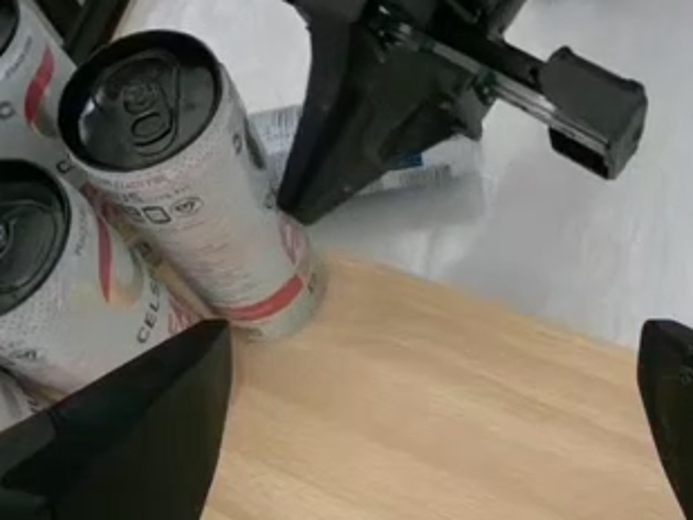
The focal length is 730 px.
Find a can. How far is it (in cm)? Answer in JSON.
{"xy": [160, 137], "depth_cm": 21.9}
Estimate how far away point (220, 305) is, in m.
0.309
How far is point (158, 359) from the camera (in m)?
0.088
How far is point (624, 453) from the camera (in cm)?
29.8
